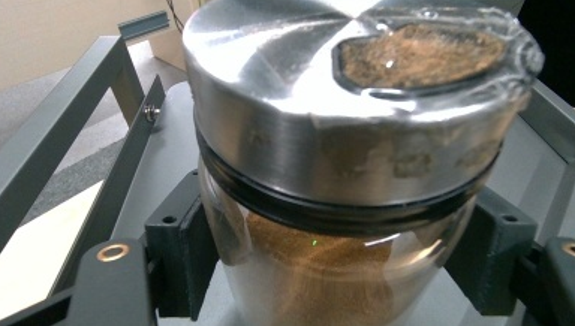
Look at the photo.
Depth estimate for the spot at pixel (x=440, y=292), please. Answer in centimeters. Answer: Approximately 11.4 centimeters.
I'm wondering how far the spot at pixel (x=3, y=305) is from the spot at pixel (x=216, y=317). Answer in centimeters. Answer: Approximately 23.4 centimeters.
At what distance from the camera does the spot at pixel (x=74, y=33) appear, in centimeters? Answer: Approximately 117.3 centimeters.
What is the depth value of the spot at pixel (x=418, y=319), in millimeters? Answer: Approximately 110 millimeters.
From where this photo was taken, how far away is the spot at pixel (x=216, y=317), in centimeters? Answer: Approximately 12.2 centimeters.
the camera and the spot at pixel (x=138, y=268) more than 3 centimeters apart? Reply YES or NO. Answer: YES.
